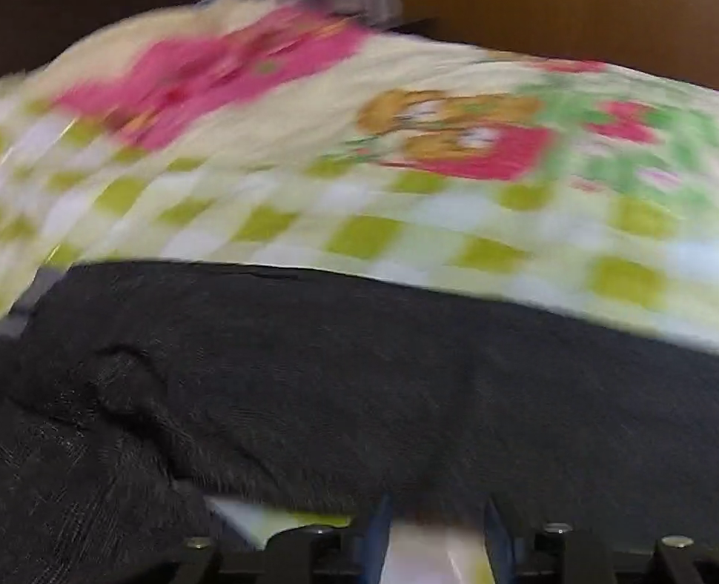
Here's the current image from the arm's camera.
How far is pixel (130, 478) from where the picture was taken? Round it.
28 cm

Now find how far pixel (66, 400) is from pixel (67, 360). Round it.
4 cm

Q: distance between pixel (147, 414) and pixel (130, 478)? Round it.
5 cm

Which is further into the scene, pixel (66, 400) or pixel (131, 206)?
pixel (131, 206)

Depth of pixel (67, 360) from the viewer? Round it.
36 cm

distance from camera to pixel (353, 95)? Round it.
87 cm

